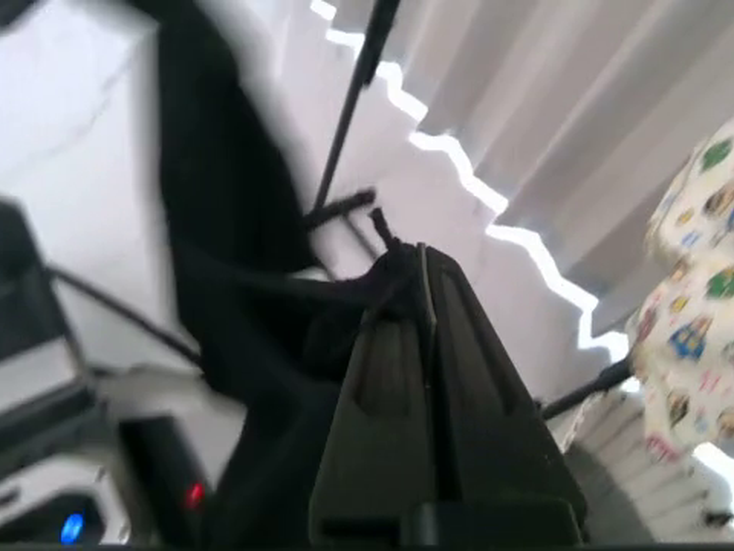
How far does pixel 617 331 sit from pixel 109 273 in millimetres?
1278

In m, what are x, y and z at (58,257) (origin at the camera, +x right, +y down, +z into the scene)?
(-0.676, -0.039, 1.093)

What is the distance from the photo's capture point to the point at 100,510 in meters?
0.485

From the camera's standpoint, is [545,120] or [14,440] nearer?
[14,440]

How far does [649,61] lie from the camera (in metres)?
1.069

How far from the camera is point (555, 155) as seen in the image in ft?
4.402

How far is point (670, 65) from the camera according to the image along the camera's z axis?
3.396 ft

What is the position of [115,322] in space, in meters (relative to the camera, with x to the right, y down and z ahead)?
(-0.529, 0.098, 1.050)

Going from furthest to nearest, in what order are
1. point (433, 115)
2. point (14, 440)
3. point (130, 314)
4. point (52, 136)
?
point (433, 115) > point (52, 136) > point (130, 314) > point (14, 440)

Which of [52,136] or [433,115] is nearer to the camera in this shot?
[52,136]

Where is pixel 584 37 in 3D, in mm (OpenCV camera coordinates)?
(515, -562, 1163)

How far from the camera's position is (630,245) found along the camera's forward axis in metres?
1.261

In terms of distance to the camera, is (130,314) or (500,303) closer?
(130,314)

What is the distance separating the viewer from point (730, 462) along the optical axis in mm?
1273

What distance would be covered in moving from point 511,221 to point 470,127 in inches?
12.71

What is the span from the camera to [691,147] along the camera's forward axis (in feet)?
3.478

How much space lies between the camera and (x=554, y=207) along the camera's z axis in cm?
140.9

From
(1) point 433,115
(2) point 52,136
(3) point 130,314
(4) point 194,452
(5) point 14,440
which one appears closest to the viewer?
(5) point 14,440

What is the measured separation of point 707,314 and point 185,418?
0.706 m

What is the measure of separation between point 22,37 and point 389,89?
42.59 inches

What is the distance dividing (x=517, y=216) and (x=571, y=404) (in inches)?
31.00

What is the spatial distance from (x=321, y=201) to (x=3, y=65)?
36.93 inches

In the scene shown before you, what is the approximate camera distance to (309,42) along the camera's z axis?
1727mm
